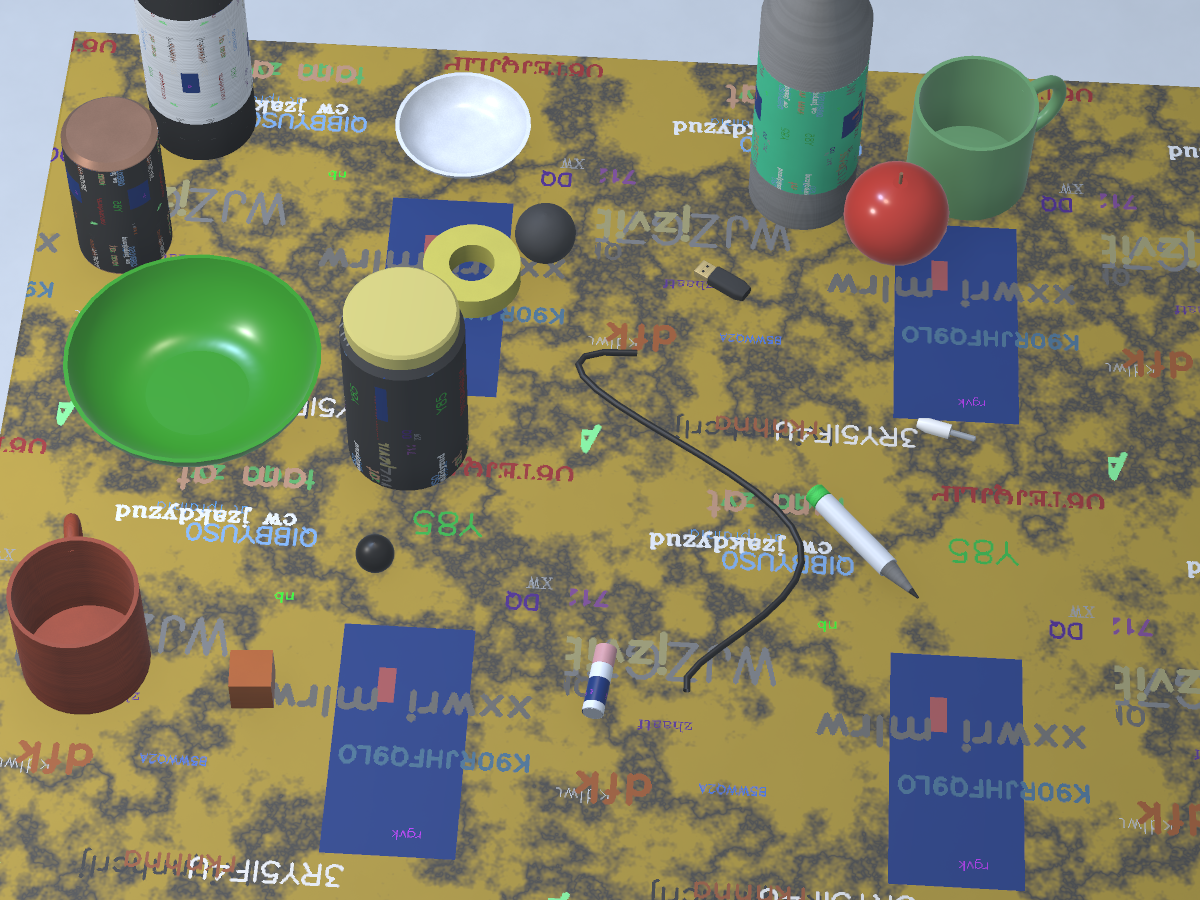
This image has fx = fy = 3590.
Judging by eye, the battery at (599, 681) is 2.32 metres from the camera.
From the viewpoint of this photo, the bowl at (463, 125) is 2.59 metres away.
From where the picture was taken, the cube at (251, 679) is about 2.30 metres away.
Point (1022, 197) lies at roughly 2.57 metres from the camera.
As for point (271, 154) and point (1027, 58), the farther away is point (1027, 58).
From where the picture was taken, point (508, 156) is about 2.57 metres away.
The distance between the lens and point (385, 445) is 2.37 metres.
